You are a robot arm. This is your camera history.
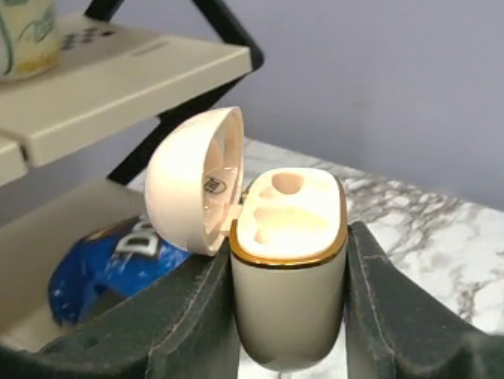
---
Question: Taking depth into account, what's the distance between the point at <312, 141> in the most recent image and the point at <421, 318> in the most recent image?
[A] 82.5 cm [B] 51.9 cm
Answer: [A]

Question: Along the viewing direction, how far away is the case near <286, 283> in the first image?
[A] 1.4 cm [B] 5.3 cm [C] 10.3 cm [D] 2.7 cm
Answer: [C]

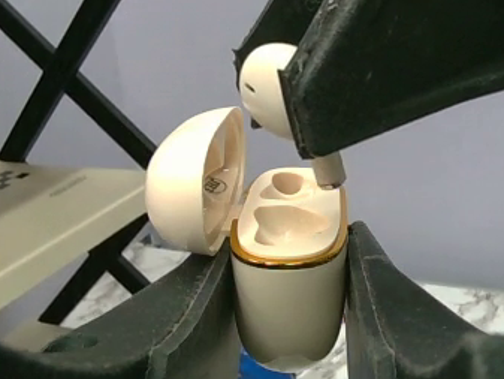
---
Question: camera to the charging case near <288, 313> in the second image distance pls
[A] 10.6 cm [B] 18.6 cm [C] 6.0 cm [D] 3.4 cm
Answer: [A]

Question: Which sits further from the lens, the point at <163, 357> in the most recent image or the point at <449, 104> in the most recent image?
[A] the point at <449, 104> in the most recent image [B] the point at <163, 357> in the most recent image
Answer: [A]

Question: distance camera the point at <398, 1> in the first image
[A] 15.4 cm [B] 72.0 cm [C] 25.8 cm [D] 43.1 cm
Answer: [B]

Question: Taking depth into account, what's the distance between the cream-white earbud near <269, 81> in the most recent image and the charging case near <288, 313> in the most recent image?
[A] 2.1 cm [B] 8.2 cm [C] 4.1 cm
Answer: [C]

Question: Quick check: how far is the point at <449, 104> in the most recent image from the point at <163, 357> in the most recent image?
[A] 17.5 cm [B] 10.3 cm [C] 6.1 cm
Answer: [C]

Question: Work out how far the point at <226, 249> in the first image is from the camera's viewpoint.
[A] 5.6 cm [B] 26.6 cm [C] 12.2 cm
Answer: [C]

